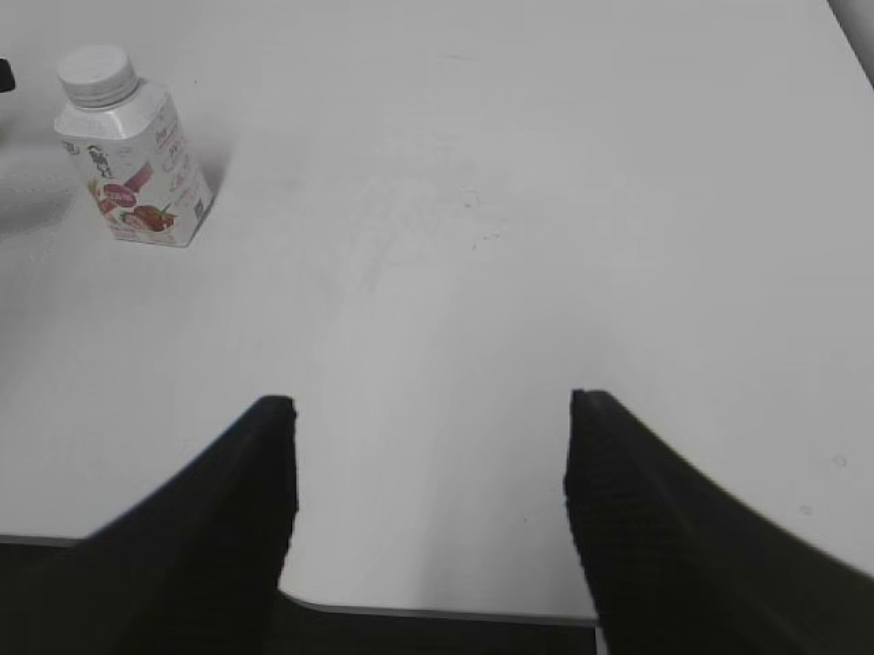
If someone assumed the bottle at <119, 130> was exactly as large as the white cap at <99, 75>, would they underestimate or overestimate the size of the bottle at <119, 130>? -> Underestimate
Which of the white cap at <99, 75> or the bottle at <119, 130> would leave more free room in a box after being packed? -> The white cap
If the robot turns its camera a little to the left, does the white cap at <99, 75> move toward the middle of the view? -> Yes
